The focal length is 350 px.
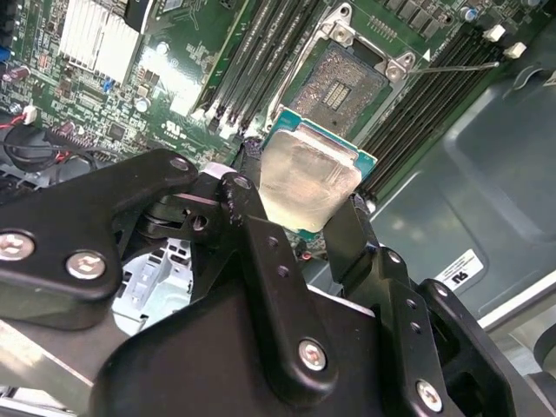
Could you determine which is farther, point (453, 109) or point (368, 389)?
point (453, 109)

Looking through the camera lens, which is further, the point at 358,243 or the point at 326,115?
the point at 326,115

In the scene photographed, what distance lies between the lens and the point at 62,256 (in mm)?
59

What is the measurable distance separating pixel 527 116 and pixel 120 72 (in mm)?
270

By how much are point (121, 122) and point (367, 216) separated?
214mm

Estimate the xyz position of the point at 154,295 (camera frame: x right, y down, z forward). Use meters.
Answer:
(-0.093, 0.068, 0.261)

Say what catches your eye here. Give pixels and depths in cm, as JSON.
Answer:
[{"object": "thin locking lever", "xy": [462, 68], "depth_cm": 23.5}, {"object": "cpu", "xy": [306, 177], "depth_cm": 14.4}]

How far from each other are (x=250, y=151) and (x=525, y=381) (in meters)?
0.11

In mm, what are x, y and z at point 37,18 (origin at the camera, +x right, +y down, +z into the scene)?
(-158, -125, 226)

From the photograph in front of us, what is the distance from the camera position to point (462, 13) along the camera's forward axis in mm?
221

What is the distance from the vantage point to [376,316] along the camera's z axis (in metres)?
0.09

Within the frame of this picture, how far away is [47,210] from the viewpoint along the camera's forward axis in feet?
0.22

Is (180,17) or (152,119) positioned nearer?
(180,17)

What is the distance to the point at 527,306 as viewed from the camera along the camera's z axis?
161 mm

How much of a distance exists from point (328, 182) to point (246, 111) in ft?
0.45

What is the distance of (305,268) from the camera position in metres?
0.38

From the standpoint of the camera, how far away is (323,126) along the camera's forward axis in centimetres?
26.4

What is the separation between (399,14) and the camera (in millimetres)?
220
